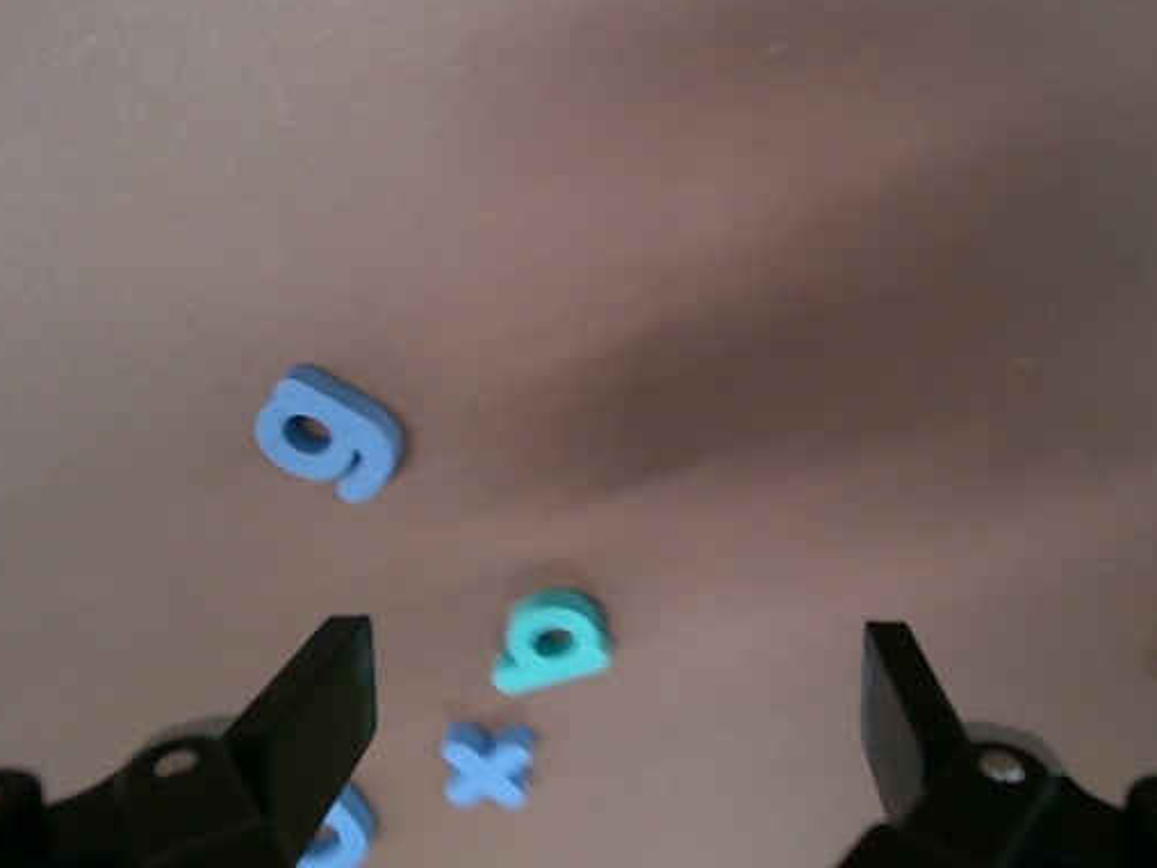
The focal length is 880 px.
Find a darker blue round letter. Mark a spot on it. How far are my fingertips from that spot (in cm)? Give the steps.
Where the fingertips would meet: at (626, 645), depth ~ 16.4 cm
Darker blue round letter: at (331, 434), depth ~ 20.9 cm
Forward = object depth - fingertip depth = 20.9 - 16.4 = 4.5 cm
Right of the fingertips ~ -7.3 cm
Down from the fingertips ~ -3.4 cm
Straight-line distance = sqrt(forward**2 + right**2 + down**2) = sqrt(4.5**2 + (-7.3)**2 + (-3.4)**2) = 9.2 cm
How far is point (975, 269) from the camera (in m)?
0.207
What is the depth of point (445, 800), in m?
0.265
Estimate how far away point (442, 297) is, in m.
0.205
